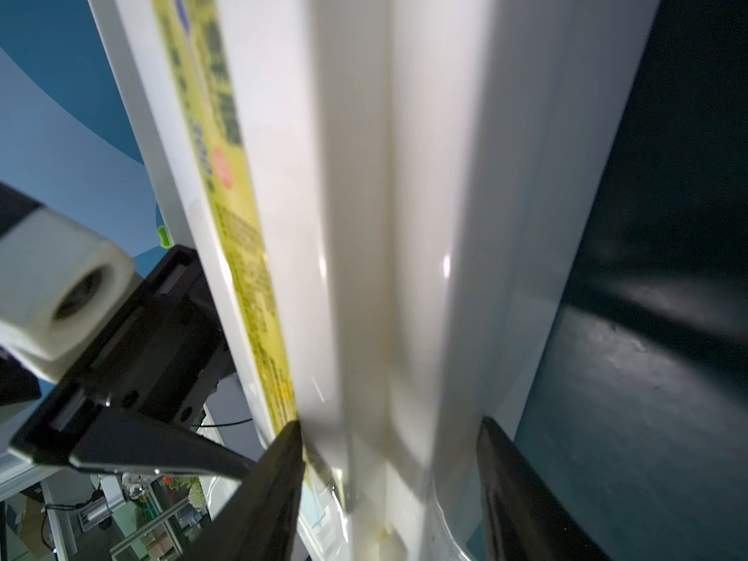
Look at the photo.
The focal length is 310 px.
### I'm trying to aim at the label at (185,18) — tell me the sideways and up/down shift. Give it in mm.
33 mm to the left, then 99 mm up

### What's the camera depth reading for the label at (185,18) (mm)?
52 mm

